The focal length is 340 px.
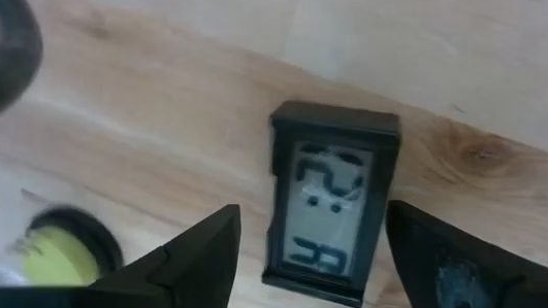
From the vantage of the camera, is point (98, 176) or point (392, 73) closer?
point (392, 73)

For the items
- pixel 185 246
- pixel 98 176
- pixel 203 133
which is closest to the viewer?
pixel 185 246

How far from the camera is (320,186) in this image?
0.093m

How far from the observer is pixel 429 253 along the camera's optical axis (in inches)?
3.12

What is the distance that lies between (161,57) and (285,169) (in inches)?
2.00

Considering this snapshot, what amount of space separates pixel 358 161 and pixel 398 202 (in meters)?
0.024

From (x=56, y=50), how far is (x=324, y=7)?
0.089 meters

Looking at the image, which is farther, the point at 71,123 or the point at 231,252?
the point at 71,123

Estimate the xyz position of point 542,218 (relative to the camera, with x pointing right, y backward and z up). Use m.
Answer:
(0.075, -0.089, -0.018)

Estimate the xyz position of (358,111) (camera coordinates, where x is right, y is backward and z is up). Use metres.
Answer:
(0.023, -0.090, 0.011)

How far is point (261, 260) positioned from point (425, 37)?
91mm

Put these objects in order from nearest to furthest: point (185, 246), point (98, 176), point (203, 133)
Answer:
point (185, 246) < point (203, 133) < point (98, 176)

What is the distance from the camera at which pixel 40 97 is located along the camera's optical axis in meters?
0.123

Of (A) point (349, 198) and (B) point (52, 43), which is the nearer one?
(A) point (349, 198)

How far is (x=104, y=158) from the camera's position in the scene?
126 mm

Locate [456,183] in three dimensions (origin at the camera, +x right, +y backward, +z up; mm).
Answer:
(52, -92, -8)

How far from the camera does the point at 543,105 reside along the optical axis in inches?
3.06

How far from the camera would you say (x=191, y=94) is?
0.104m

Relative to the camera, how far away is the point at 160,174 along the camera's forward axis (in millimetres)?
121

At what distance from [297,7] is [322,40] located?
1.0 cm

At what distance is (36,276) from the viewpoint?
0.139 m

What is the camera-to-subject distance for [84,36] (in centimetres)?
10.7

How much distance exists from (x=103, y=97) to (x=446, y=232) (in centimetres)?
11.2
